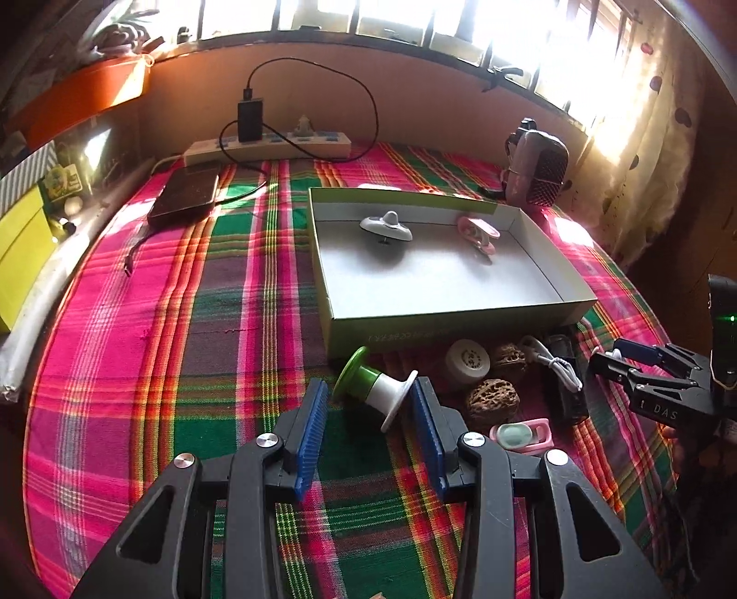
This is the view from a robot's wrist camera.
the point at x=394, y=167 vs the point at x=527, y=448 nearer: point at x=527, y=448
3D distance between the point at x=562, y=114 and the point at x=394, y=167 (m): 0.535
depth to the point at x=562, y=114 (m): 0.455
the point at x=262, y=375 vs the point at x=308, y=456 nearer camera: point at x=308, y=456
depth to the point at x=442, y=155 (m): 0.494
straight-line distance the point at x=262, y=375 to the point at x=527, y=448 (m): 0.149
